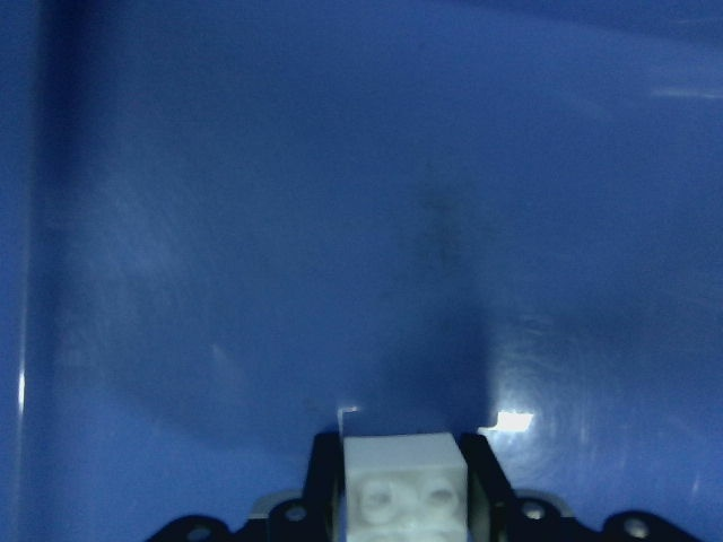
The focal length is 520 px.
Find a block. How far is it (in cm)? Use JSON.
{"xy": [404, 479], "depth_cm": 13.6}
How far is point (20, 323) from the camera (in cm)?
14.1
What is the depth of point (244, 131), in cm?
14.6
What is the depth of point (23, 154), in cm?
13.3
